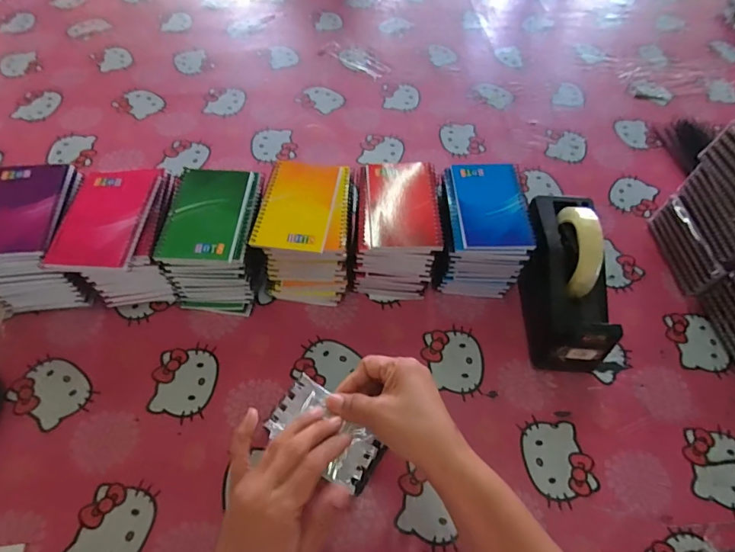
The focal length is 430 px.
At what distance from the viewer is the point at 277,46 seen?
2.833 ft

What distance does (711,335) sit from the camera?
54.9 cm

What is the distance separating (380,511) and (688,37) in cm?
113.9

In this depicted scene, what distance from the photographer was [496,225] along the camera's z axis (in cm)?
50.0

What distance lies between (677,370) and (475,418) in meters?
0.262

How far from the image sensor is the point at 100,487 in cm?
43.8

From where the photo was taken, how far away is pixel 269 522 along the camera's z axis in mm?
286

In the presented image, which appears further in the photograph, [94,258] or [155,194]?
[155,194]

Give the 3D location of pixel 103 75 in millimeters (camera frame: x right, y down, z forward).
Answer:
(-489, -370, 792)

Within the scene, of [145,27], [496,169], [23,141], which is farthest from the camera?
[145,27]

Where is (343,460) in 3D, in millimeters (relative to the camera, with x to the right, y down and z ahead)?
(-19, 146, 337)

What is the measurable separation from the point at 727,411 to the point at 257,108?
0.809m

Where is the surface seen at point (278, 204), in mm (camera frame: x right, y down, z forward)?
(-105, -84, 504)

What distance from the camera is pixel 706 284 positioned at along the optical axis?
0.556 m

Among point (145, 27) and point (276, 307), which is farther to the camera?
point (145, 27)

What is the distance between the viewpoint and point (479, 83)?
0.822 meters

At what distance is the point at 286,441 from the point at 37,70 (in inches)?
34.98

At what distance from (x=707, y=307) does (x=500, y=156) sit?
365 mm

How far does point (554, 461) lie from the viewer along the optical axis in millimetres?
466

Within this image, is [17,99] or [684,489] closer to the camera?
[684,489]

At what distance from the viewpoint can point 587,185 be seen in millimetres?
688

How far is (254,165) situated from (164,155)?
14.6cm

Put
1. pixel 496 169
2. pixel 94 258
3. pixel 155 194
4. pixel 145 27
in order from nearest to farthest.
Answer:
pixel 94 258 < pixel 155 194 < pixel 496 169 < pixel 145 27
